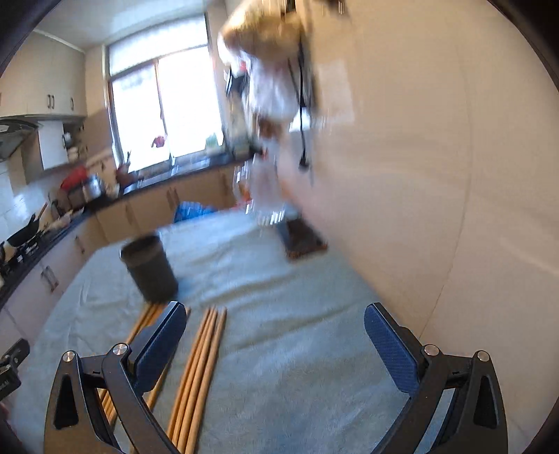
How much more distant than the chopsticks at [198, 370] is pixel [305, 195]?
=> Approx. 64.6 centimetres
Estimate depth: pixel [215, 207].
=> Approx. 152.7 centimetres
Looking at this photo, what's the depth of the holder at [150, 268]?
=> Approx. 29.8 centimetres
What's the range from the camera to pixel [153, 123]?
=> Approx. 162.1 centimetres
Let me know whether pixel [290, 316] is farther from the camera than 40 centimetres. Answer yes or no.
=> No
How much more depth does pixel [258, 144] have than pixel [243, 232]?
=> Approx. 99.8 centimetres
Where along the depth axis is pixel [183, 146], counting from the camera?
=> Approx. 179.8 centimetres
